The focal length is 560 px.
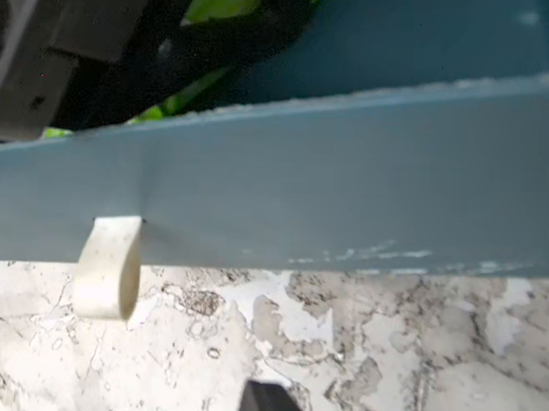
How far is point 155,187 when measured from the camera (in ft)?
0.372

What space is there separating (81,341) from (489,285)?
0.511 feet

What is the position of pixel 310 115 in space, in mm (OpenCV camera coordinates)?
(4, -12, 83)

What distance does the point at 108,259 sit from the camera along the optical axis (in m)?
0.126

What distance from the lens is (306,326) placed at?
0.219m

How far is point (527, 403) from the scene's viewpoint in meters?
0.190

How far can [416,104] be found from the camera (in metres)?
0.078

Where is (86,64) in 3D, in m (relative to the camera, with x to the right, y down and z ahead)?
(-0.034, -0.024, 0.097)

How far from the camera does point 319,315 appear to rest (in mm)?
219

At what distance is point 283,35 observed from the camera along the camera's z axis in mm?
158

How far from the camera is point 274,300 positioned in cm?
22.7
